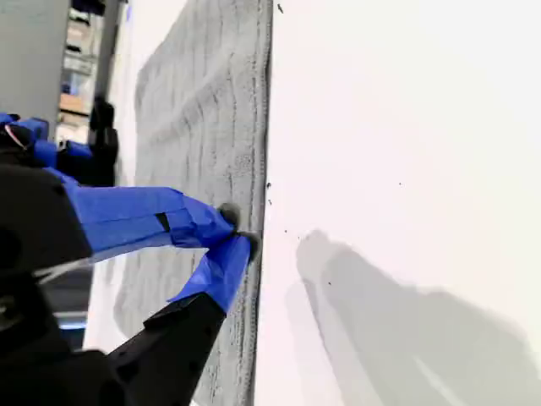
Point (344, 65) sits 13.9 centimetres from the camera.
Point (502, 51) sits 9.2 centimetres from the camera.
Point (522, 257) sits 8.6 centimetres from the camera.
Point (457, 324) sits 9.7 centimetres from the camera.
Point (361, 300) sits 12.4 centimetres from the camera.
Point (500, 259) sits 9.0 centimetres from the camera.
